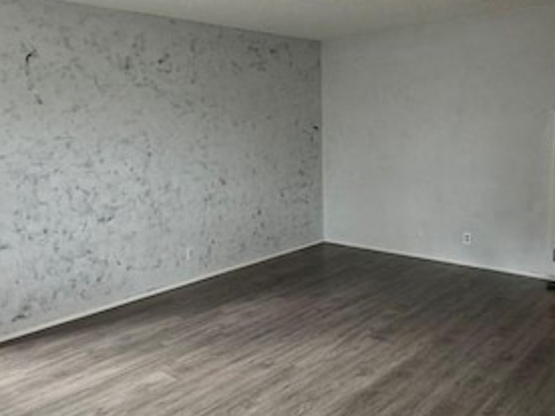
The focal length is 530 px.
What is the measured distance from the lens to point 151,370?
10.8 ft

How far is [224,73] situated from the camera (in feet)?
17.0

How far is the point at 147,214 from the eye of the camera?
464cm

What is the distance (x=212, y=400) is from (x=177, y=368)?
0.46m

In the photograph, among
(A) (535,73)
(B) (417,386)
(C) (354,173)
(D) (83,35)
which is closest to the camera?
(B) (417,386)

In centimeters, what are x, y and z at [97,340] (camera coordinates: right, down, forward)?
(-129, 93, 376)

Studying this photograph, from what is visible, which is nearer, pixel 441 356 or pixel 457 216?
pixel 441 356

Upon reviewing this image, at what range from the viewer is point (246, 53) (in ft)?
17.8

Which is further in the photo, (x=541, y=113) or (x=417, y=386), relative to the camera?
(x=541, y=113)

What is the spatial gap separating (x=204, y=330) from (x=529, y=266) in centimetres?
316

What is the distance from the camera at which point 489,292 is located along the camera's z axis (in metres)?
4.70

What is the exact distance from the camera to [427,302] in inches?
177

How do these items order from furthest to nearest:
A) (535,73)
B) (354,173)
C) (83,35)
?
(354,173) → (535,73) → (83,35)

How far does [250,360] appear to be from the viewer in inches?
135

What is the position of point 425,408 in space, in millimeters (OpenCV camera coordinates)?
(765, 1046, 2872)

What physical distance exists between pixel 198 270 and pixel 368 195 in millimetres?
2210

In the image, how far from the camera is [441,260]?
5695 mm

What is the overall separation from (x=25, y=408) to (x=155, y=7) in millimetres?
3032

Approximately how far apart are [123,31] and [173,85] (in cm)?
67

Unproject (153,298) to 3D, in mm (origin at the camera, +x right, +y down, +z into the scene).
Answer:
(-1108, 786, 4673)

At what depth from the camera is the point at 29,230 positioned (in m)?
3.83

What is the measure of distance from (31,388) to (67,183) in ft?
5.15

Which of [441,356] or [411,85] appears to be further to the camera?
[411,85]
